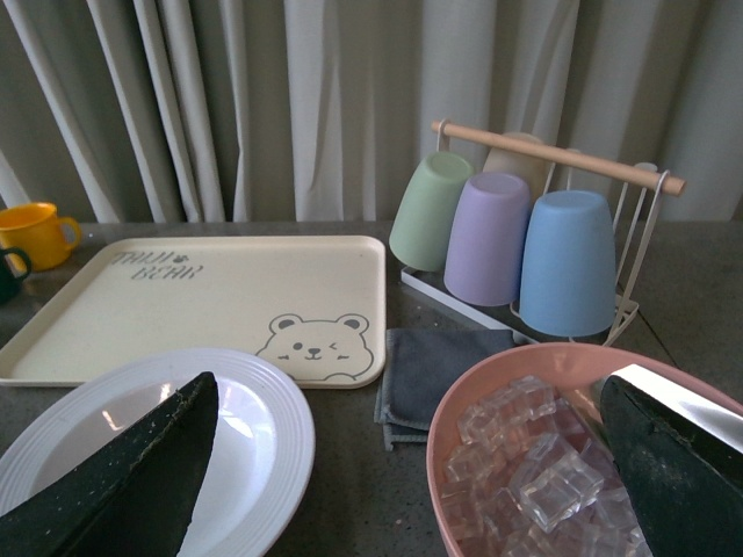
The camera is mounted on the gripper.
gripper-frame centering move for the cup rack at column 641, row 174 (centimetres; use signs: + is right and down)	(20.7, 3.9)
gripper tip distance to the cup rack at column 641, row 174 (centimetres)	35.7
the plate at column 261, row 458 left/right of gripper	left
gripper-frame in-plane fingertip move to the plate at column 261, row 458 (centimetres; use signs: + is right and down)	(-8.8, 20.7)
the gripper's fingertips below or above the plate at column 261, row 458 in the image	above
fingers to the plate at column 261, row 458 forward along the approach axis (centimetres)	14.9
